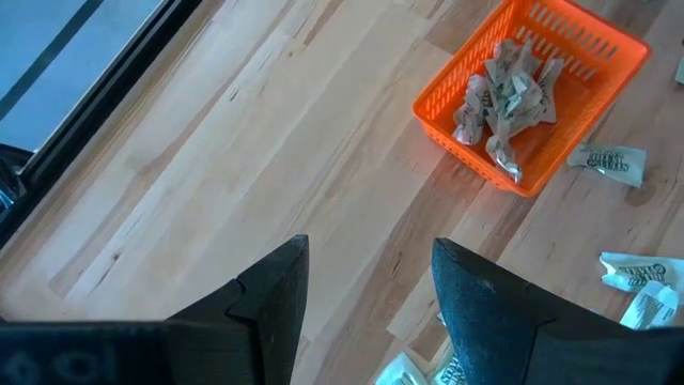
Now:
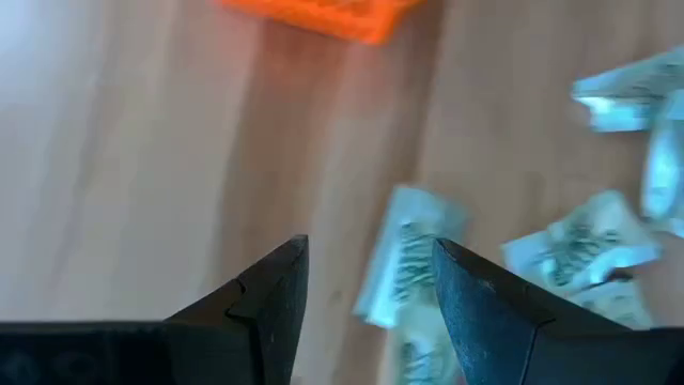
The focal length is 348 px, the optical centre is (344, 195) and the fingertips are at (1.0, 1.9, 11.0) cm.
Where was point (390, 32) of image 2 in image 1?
[509, 185]
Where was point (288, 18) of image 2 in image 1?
[456, 154]
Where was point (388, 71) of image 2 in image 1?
[501, 205]
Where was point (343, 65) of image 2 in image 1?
[478, 192]
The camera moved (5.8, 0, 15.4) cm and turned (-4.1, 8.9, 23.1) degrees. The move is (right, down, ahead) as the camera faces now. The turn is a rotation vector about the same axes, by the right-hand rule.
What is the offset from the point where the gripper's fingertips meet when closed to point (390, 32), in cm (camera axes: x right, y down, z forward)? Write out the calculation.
Match in image 1: (509, 185)
Lens distortion: small
With the camera's turn undone = (509, 185) rotated by (4.1, -8.9, -23.1) degrees = (429, 111)
Disparity in y = 111 - 32 = 79 px
Pixels from centre = 111 - 195 = -84 px
Depth = (focal length · move down - pixels from centre · move ahead) / disparity = (348 · 0 - (-84) · 15.4) / 79 = (0 - (-1293.6)) / 79 = 1293.6 / 79 = 16.4 cm
Right of the camera = (x - centre x) · depth / focal length = (390 - 344) · 16.4 / 348 = 2.2 cm
Down from the camera = (y - centre y) · depth / focal length = (32 - 195) · 16.4 / 348 = -7.7 cm
Offset = (right, down, depth) - fingertips = (2.2, -7.7, 16.4) - (1.0, 1.9, 11.0) = (1.2, -9.6, 5.4) cm
Between the fingers? no
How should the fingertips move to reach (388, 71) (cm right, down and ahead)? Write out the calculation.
Match in image 1: (501, 205)
Lens distortion: small
With the camera's turn undone = (501, 205) rotated by (4.1, -8.9, -23.1) degrees = (429, 132)
Disparity in y = 132 - 71 = 61 px
Pixels from centre = 132 - 195 = -63 px
Depth = (focal length · move down - pixels from centre · move ahead) / disparity = (348 · 0 - (-63) · 15.4) / 61 = (0 - (-970.2)) / 61 = 970.2 / 61 = 15.9 cm
Right of the camera = (x - centre x) · depth / focal length = (388 - 344) · 15.9 / 348 = 2.0 cm
Down from the camera = (y - centre y) · depth / focal length = (71 - 195) · 15.9 / 348 = -5.7 cm
Offset = (right, down, depth) - fingertips = (2.0, -5.7, 15.9) - (1.0, 1.9, 11.0) = (1.0, -7.6, 4.9) cm
Between the fingers? no
